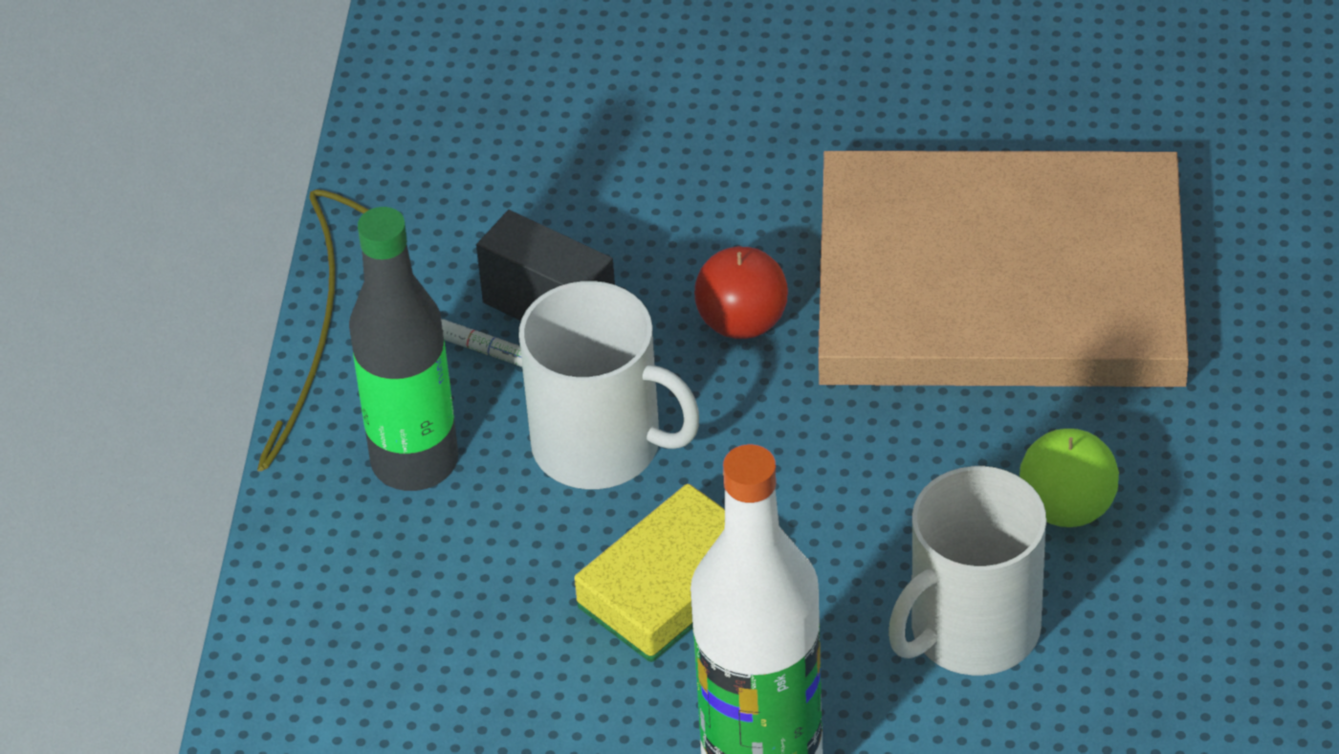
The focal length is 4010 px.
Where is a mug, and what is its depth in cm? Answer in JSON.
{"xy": [961, 595], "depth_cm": 251.6}
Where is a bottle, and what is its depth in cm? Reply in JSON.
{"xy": [401, 362], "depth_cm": 259.6}
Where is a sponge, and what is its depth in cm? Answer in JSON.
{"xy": [652, 574], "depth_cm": 259.8}
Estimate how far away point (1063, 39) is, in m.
2.949
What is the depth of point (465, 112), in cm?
292.6
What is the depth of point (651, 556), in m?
2.608
